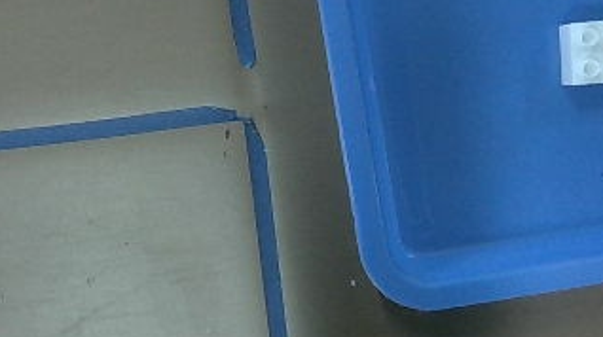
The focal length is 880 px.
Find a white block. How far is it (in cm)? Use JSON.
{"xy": [598, 48], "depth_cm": 45.2}
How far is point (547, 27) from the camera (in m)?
0.471
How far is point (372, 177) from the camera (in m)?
0.449
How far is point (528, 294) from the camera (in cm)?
45.6
